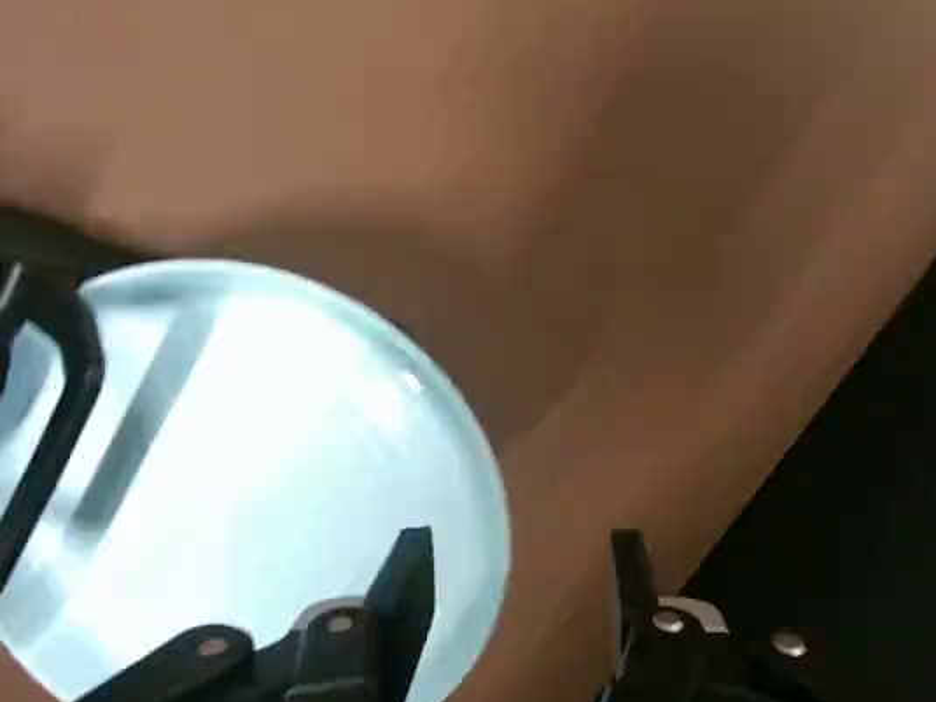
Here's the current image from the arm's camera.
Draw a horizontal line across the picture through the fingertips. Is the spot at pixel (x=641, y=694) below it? Yes.
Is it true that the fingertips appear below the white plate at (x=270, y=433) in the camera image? Yes.
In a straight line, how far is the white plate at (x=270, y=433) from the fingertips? 104 mm.
